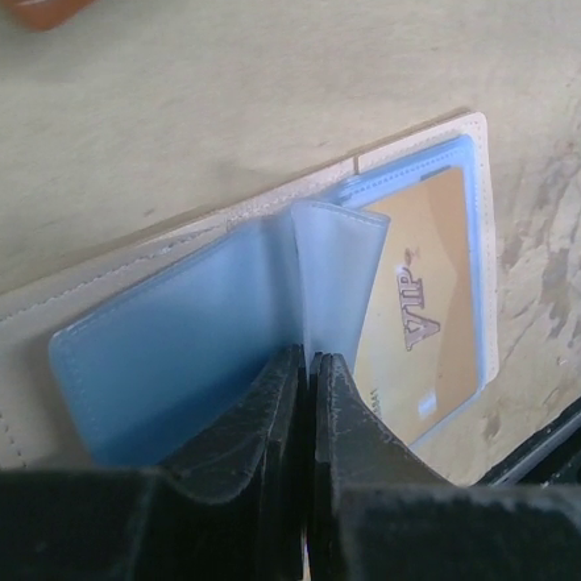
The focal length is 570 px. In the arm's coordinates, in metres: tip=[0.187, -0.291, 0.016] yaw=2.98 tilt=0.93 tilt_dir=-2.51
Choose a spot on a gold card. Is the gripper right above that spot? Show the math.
Gold card: pixel (416, 376)
Spot straight below the gripper: (291, 354)
Error right in the picture ≈ 0.048 m
Error up in the picture ≈ -0.020 m
Picture right, in the arm's axes = (cos(yaw), sin(yaw)) = (cos(2.98), sin(2.98)) = (-0.987, 0.161)
Picture up, in the arm's axes = (-sin(yaw), cos(yaw)) = (-0.161, -0.987)
Move = error right × picture right + error up × picture up = 0.048 × (-0.987, 0.161) + (-0.020) × (-0.161, -0.987) = (-0.044, 0.027) m
Goal = tip + move = (0.187, -0.291) + (-0.044, 0.027) = (0.143, -0.264) m
Distance to move = √((-0.044)² + 0.027²) = 0.052 m
Lined up (within 0.02 m)? 0.052 ≥ 0.02, so no
